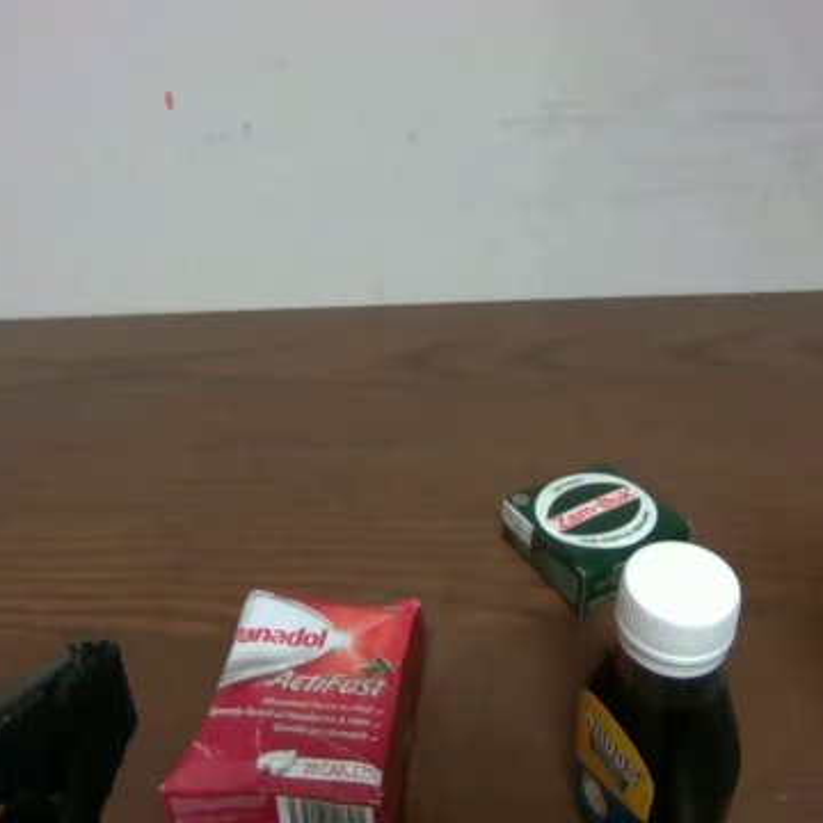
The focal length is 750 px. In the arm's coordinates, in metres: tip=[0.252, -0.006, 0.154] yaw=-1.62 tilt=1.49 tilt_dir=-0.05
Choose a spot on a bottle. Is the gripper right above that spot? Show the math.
Bottle: at (657, 746)
Spot straight below the gripper: below the picture
Gap right in the picture ~ 0.051 m
Gap up in the picture ~ 0.060 m
Picture right, in the arm's axes = (cos(yaw), sin(yaw)) = (cos(-1.62), sin(-1.62)) = (-0.049, -0.999)
Picture up, in the arm's axes = (-sin(yaw), cos(yaw)) = (0.999, -0.049)
Move = gap right * picture right + gap up * picture up = 0.051 * (-0.049, -0.999) + 0.060 * (0.999, -0.049) = (0.057, -0.054) m
Goal = tip + move = (0.252, -0.006) + (0.057, -0.054) = (0.309, -0.060) m
Length of the move = sqrt(0.057**2 + (-0.054)**2) = 0.079 m
Lined up (within 0.02 m)? 0.079 >= 0.02, so no
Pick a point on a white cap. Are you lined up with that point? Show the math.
White cap: at (677, 604)
Spot straight below the gripper: below the picture
Gap right in the picture ~ 0.053 m
Gap up in the picture ~ 0.068 m
Picture right, in the arm's axes = (cos(yaw), sin(yaw)) = (cos(-1.62), sin(-1.62)) = (-0.049, -0.999)
Picture up, in the arm's axes = (-sin(yaw), cos(yaw)) = (0.999, -0.049)
Move = gap right * picture right + gap up * picture up = 0.053 * (-0.049, -0.999) + 0.068 * (0.999, -0.049) = (0.065, -0.056) m
Goal = tip + move = (0.252, -0.006) + (0.065, -0.056) = (0.317, -0.062) m
Length of the move = sqrt(0.065**2 + (-0.056)**2) = 0.086 m
Lined up (within 0.02 m)? 0.086 >= 0.02, so no
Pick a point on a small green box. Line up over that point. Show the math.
Small green box: at (586, 517)
Spot straight below the gripper: below the picture
Gap right in the picture ~ 0.055 m
Gap up in the picture ~ 0.206 m
Picture right, in the arm's axes = (cos(yaw), sin(yaw)) = (cos(-1.62), sin(-1.62)) = (-0.049, -0.999)
Picture up, in the arm's axes = (-sin(yaw), cos(yaw)) = (0.999, -0.049)
Move = gap right * picture right + gap up * picture up = 0.055 * (-0.049, -0.999) + 0.206 * (0.999, -0.049) = (0.203, -0.065) m
Goal = tip + move = (0.252, -0.006) + (0.203, -0.065) = (0.455, -0.071) m
Length of the move = sqrt(0.203**2 + (-0.065)**2) = 0.213 m
Lined up before moving (within 0.02 m)? 0.213 >= 0.02, so no
